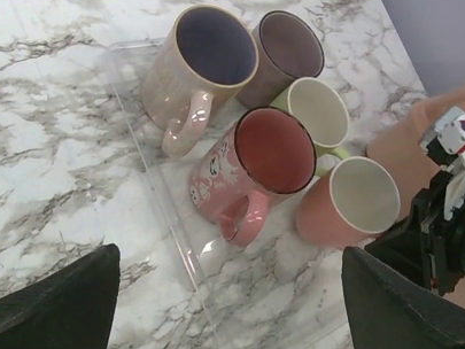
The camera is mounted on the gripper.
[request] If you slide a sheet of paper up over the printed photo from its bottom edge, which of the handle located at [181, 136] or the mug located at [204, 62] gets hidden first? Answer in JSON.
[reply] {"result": "the handle"}
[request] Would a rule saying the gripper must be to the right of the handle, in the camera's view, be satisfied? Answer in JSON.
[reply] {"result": "yes"}
